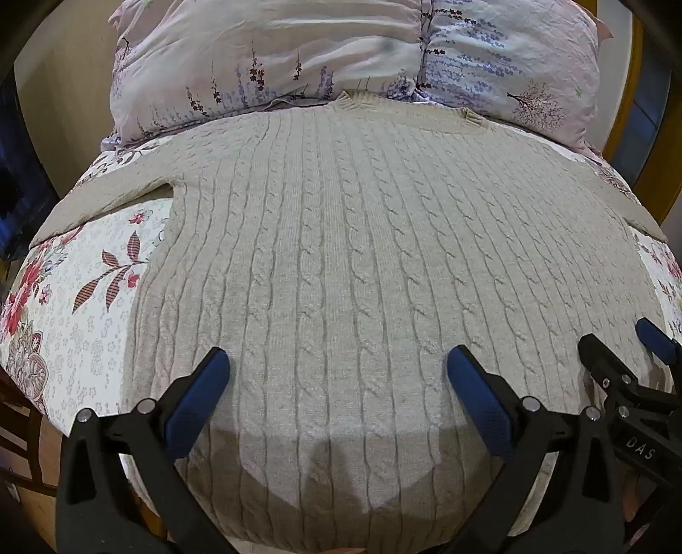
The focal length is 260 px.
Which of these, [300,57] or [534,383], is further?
[300,57]

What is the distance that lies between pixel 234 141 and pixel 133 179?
129mm

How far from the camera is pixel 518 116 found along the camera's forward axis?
1.043 feet

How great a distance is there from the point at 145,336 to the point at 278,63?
342 mm

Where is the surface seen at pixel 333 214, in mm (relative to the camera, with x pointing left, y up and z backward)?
(4, 41, -166)

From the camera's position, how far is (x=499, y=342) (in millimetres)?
113

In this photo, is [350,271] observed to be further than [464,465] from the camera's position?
Yes

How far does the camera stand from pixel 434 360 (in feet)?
0.36

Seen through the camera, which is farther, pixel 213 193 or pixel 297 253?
pixel 213 193

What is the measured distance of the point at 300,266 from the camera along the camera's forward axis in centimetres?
14.2

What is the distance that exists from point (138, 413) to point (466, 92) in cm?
49.3

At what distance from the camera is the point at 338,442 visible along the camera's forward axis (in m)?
0.09

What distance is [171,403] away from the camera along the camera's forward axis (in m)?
0.07

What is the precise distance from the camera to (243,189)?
0.609 ft

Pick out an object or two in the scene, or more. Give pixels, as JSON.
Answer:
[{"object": "beige cable-knit sweater", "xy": [341, 239]}]

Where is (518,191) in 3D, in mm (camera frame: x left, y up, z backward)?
(-167, 81, -193)

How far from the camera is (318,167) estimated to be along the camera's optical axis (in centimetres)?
20.1

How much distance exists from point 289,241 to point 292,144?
13.3 centimetres
